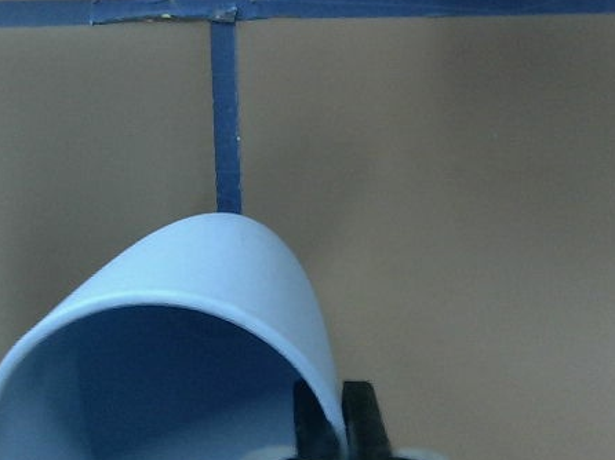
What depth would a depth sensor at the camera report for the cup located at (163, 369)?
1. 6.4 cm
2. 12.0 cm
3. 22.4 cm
3
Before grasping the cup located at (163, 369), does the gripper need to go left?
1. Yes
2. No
1
